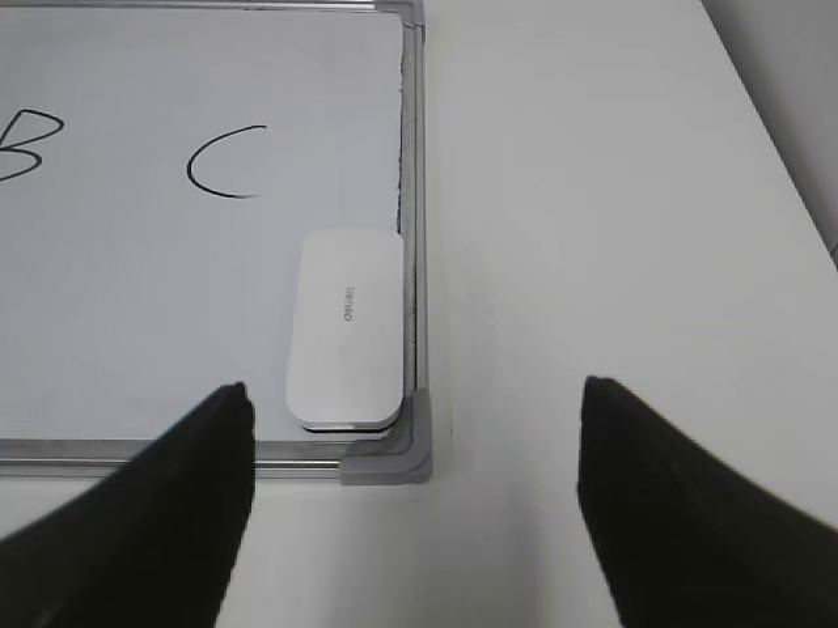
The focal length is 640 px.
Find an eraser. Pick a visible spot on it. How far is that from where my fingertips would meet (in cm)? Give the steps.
Where the fingertips would meet: at (415, 424), depth ≈ 12.1 cm
Eraser: at (347, 331), depth ≈ 35.5 cm
Ahead = object depth − fingertip depth = 35.5 − 12.1 = 23.4 cm
Right of the fingertips ≈ -4.0 cm
Down from the fingertips ≈ -0.2 cm
Distance = √(ahead² + right² + down²) = √(23.4² + (-4.0)² + (-0.2)²) = 23.7 cm
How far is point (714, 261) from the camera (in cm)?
42.7
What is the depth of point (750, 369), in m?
0.377
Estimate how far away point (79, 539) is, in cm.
7.1
